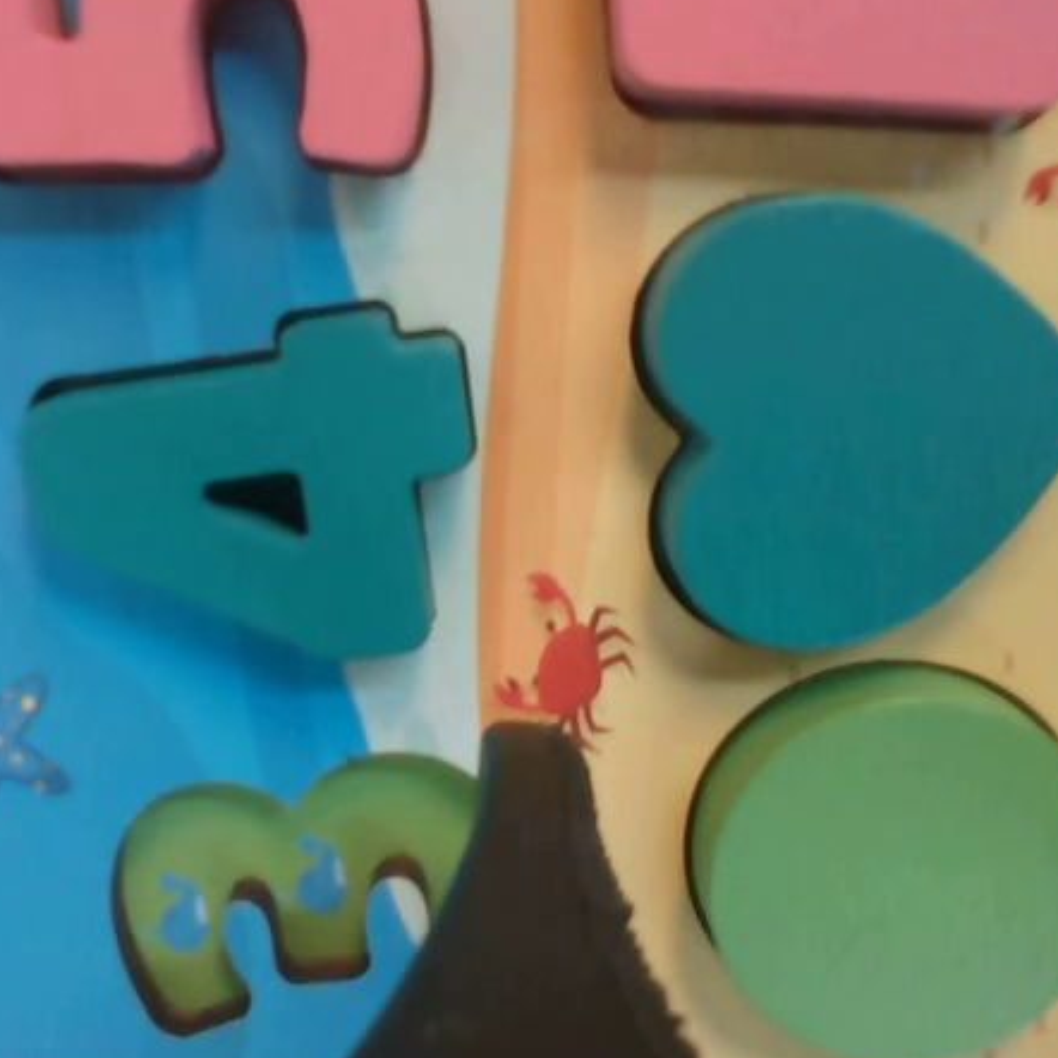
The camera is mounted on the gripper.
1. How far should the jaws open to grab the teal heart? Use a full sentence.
The real width of the teal heart is roughly 3.5 cm.
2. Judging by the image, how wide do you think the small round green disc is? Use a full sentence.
Side to side, the width of the small round green disc is about 3.5 cm.
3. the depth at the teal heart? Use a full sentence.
The distance from the camera to the teal heart comes out to 11.8 cm.
